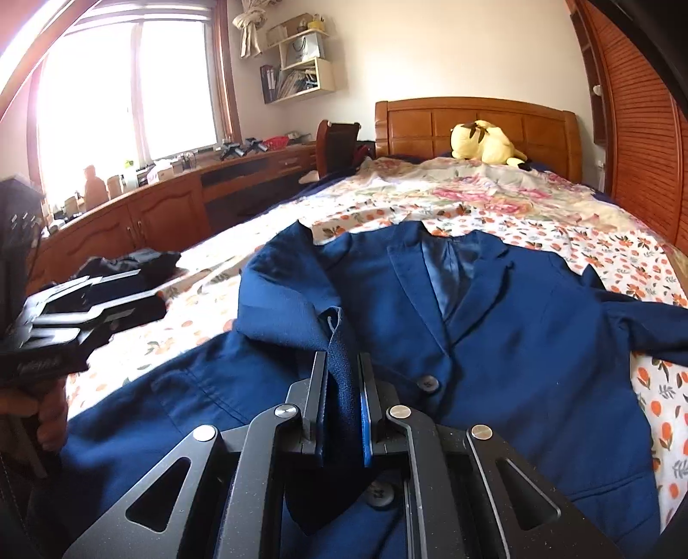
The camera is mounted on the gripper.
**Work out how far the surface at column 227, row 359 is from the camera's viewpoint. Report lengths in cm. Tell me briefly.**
From the viewpoint of this photo, the surface at column 227, row 359 is 24.3cm away.

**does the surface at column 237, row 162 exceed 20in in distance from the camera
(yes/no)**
Yes.

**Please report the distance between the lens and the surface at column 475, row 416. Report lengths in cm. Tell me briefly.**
The distance between the lens and the surface at column 475, row 416 is 16.2cm.

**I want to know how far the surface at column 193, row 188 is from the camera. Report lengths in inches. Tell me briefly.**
The surface at column 193, row 188 sits 41.3in from the camera.

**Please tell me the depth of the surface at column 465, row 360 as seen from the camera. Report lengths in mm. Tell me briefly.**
The range from the camera to the surface at column 465, row 360 is 217mm.

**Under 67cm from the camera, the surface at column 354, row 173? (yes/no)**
No.

